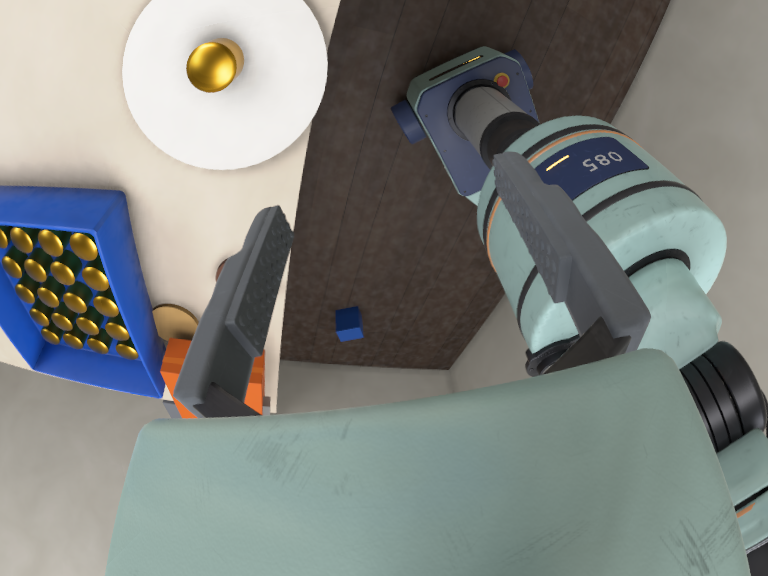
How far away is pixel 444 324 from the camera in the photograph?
2.028 m

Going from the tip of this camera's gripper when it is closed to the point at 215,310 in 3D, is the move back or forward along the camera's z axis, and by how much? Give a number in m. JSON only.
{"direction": "back", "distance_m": 0.038}

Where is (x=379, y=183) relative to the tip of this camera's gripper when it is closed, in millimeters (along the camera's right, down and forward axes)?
(-19, -363, 1202)

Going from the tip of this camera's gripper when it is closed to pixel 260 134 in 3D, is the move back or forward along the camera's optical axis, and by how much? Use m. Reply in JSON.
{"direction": "forward", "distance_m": 0.267}

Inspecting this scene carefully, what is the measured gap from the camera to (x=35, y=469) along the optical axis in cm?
109.6

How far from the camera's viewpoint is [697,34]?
687 mm

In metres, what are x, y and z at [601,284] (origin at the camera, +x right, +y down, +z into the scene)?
(0.045, -0.001, 0.065)

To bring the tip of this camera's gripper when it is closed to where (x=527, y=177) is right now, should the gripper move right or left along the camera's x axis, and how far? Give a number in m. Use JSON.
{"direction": "right", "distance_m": 0.043}

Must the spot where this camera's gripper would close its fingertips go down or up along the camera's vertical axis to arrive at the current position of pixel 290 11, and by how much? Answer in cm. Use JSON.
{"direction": "up", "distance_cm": 25.9}

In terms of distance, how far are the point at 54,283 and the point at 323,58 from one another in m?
0.653

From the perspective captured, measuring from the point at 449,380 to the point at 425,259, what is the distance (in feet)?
3.527

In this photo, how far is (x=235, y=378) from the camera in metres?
0.088

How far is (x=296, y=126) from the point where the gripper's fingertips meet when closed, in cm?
33.0

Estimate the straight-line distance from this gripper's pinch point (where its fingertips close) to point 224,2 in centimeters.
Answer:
35.0

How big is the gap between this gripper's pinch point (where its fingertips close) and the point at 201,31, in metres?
0.358

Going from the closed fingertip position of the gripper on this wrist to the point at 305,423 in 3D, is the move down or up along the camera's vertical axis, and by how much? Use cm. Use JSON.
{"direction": "down", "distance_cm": 5.3}

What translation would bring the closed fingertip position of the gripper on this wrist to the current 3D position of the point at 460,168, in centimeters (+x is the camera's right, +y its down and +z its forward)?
(23.5, -33.4, 92.1)

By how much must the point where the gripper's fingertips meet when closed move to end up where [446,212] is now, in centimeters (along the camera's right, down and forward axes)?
(25.9, -28.0, 133.3)

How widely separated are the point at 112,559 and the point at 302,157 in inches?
18.50

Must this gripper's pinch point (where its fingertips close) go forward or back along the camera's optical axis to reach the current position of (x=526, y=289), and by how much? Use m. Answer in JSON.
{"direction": "forward", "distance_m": 0.292}
